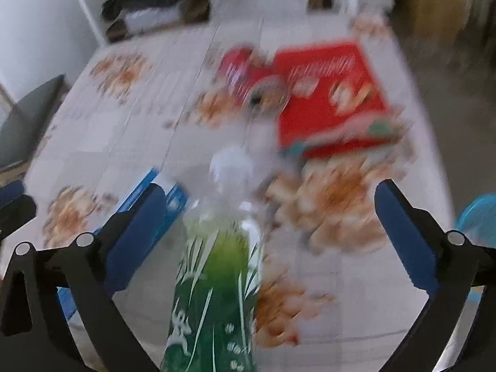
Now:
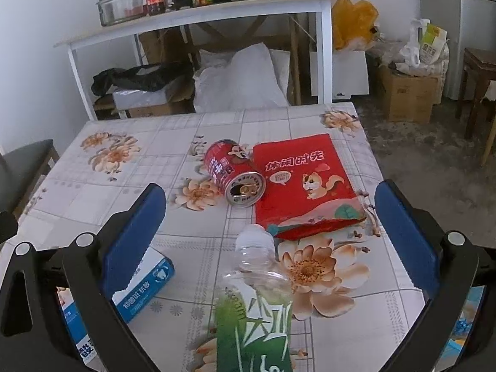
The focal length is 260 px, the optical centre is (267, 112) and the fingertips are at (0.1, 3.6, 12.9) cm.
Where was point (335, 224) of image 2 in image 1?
[366, 143]
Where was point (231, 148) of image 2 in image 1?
[250, 54]
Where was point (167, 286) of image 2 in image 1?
[179, 218]
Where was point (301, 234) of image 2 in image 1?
[329, 153]
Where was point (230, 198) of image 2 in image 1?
[249, 111]
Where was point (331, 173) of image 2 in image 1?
[360, 84]
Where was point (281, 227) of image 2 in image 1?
[306, 144]
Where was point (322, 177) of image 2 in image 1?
[351, 88]
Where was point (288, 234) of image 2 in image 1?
[314, 153]
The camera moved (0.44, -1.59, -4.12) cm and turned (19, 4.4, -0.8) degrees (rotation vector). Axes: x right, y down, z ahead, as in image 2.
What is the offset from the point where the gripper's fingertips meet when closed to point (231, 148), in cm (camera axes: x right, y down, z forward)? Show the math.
In image 1: (250, 54)
Lens distortion: small
Without the rotation = (250, 54) rotated by (-19, -4.4, 0.8) degrees = (230, 141)
Disparity in y = 141 - 148 = -7 px, too small to triangulate
Depth by eye: about 36.3 cm
Right of the camera = (x - centre x) * depth / focal length = (231 - 267) * 36.3 / 260 = -5.0 cm
Down from the camera = (y - centre y) * depth / focal length = (148 - 112) * 36.3 / 260 = 5.0 cm
Offset = (right, down, depth) - fingertips = (-5.0, 5.0, 36.3) - (0.1, 3.6, 12.9) = (-5.1, 1.4, 23.4) cm
Would the fingertips close on that exact spot? no
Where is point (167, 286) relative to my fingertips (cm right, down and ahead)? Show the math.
In image 1: (179, 218)
Lens distortion: too large to triangulate
Depth by eye: about 22.8 cm
Right of the camera: about -11.3 cm
Down from the camera: about 19.5 cm
Offset = (right, down, depth) - fingertips = (-11.3, 19.5, 22.8) - (0.1, 3.6, 12.9) = (-11.4, 15.9, 9.9) cm
Would the fingertips close on that exact spot? no
